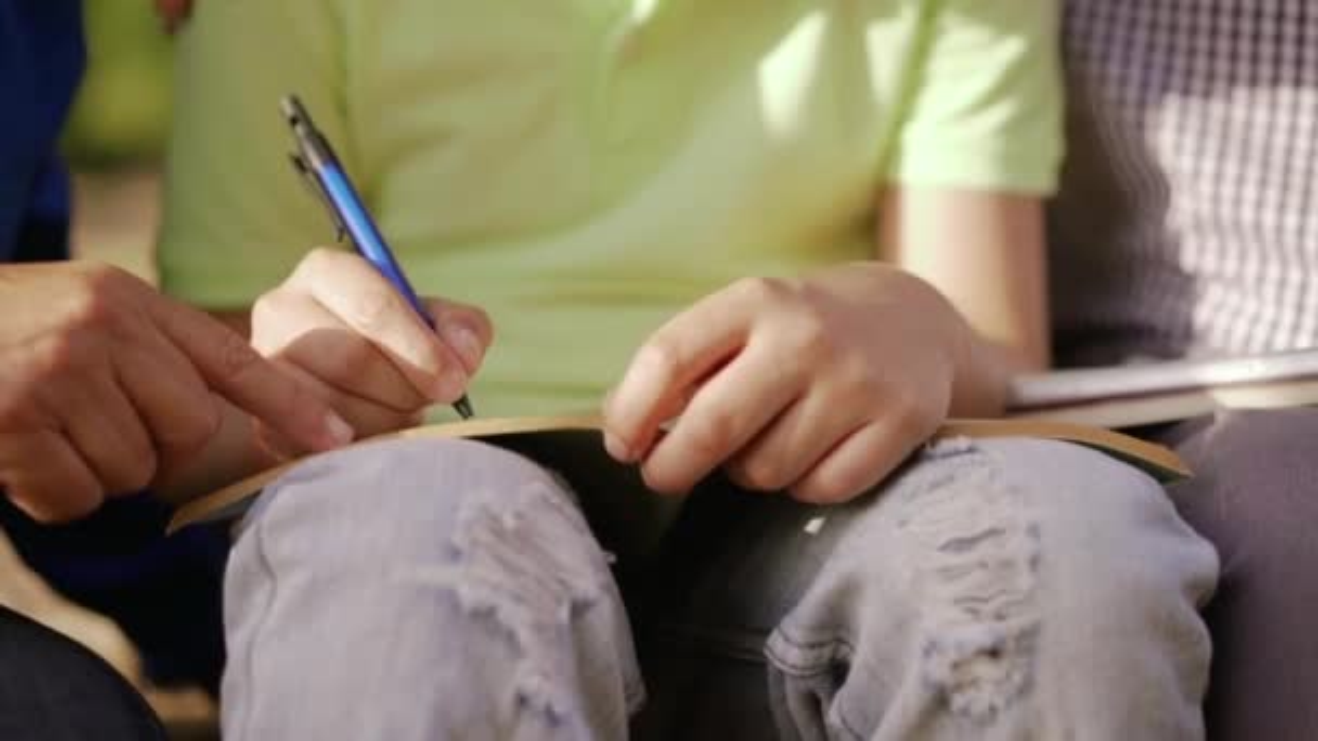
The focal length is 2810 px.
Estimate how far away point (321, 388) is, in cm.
95.5
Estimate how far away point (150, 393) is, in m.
0.90
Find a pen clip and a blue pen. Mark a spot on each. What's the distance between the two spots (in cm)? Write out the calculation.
Pen clip: pixel (317, 193), depth ≈ 103.8 cm
Blue pen: pixel (347, 209), depth ≈ 98.4 cm
Difference in the image plane ≈ 1.9 cm
Depth difference = 103.8 - 98.4 = 5.4 cm
Straight-line distance = √(difference in the image plane² + depth difference²) = √(1.9² + 5.4²) = 5.7 cm
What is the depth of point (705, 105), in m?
1.12
